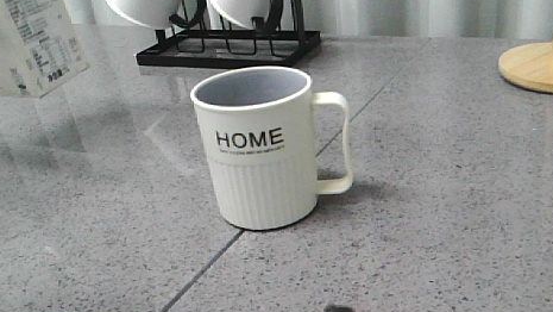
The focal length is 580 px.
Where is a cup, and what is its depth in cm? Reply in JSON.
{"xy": [256, 120], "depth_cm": 37.2}
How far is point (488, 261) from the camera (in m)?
0.368
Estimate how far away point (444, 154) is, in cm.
49.8
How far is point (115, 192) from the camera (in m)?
0.493
